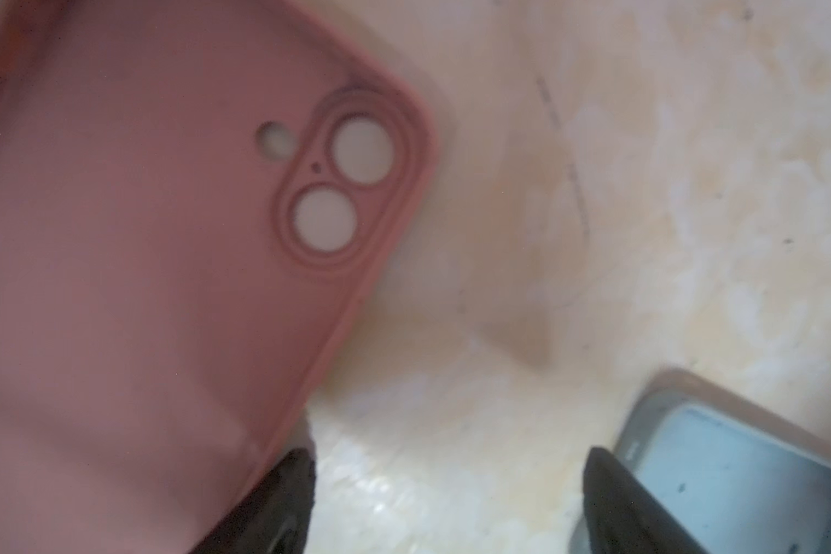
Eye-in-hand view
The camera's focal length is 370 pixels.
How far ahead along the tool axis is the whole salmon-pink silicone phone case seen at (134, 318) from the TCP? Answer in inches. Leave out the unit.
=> 0.2
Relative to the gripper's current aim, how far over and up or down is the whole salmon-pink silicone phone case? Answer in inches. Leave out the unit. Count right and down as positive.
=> (-2.6, -1.6)
